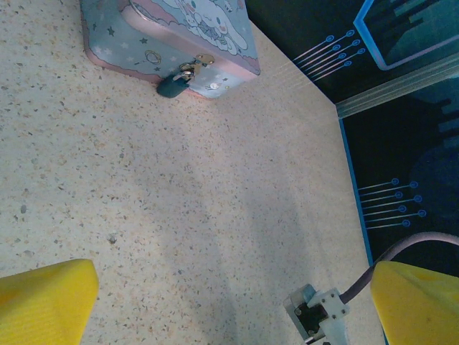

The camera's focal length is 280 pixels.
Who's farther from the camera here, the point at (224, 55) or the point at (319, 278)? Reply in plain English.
The point at (319, 278) is more distant.
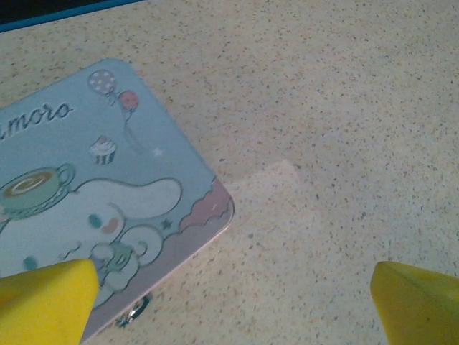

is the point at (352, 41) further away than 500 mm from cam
no
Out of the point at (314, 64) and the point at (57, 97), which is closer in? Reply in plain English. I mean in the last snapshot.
The point at (57, 97), by the look of it.
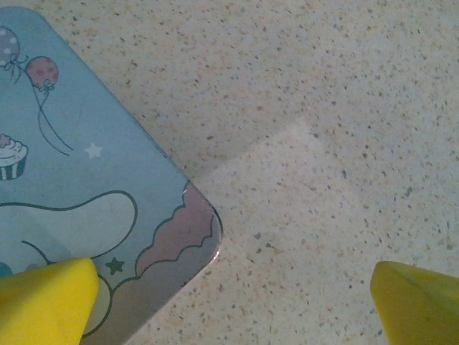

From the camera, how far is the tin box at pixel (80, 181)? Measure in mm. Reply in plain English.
It's 99 mm away.
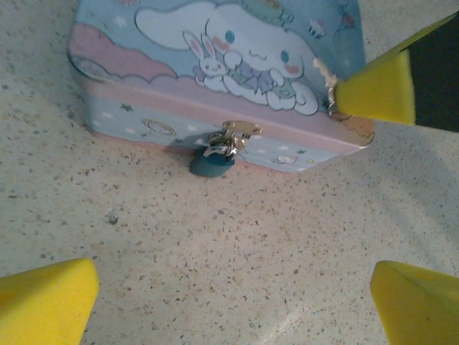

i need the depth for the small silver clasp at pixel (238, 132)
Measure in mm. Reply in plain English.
Roughly 156 mm from the viewpoint.
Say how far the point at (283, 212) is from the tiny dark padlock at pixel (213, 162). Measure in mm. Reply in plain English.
Roughly 78 mm in a straight line.
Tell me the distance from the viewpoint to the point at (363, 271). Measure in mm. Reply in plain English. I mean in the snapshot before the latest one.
Around 177 mm.
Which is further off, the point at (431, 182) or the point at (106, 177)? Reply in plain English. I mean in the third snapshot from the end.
That's the point at (431, 182).
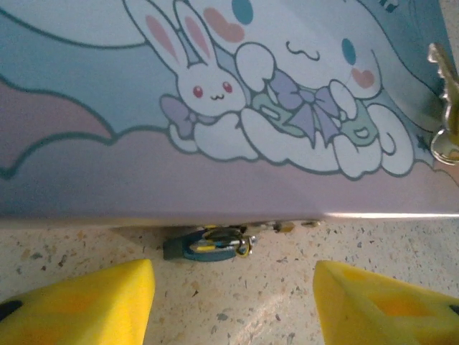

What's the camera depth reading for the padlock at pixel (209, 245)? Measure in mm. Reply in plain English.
86 mm, roughly.
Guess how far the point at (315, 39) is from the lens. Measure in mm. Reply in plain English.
Approximately 71 mm.
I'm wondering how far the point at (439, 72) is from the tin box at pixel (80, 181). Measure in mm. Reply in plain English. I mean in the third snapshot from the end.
It's about 250 mm.
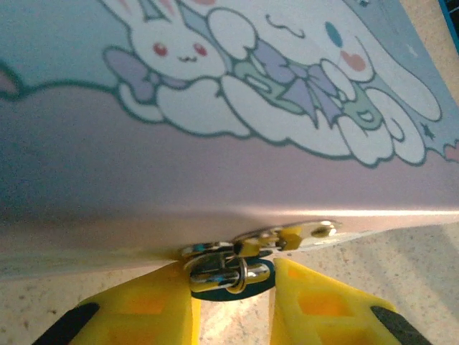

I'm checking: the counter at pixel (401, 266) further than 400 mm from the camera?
no
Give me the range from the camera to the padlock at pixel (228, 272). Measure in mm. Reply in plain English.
About 72 mm from the camera.
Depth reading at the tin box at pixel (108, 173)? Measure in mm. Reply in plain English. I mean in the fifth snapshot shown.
40 mm from the camera.
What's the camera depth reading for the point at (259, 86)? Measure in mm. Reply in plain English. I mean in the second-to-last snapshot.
That's 58 mm.
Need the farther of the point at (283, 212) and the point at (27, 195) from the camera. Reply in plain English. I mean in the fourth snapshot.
the point at (283, 212)
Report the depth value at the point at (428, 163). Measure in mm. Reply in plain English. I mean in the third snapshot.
It's about 194 mm away.
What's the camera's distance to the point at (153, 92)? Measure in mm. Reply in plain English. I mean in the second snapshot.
I'd say 255 mm.
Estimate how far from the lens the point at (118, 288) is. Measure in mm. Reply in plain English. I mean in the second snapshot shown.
139 mm or so.
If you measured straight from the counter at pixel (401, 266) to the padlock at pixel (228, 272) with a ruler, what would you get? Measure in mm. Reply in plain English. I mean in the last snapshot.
The distance is about 238 mm.
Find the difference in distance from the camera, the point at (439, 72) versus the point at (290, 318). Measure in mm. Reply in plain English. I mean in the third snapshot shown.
Looks like 39 mm.
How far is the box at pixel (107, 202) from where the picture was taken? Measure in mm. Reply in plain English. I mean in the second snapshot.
It's roughly 149 mm from the lens.
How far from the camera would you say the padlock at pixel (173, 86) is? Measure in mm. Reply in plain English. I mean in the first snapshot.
That's 288 mm.
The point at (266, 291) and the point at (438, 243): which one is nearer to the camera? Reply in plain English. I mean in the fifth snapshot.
The point at (266, 291) is closest.
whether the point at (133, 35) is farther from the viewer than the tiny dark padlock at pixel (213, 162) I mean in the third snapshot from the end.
no
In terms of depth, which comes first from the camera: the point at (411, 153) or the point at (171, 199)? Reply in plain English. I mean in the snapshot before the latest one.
the point at (171, 199)
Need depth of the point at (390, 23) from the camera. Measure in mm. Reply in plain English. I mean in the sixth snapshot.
I'd estimate 88 mm.
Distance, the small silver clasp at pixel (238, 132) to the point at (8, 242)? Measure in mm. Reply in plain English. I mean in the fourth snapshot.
139 mm
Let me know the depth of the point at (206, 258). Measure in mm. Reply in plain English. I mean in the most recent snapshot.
Looks like 73 mm.
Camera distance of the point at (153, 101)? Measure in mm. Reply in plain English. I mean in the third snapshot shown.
185 mm, roughly.
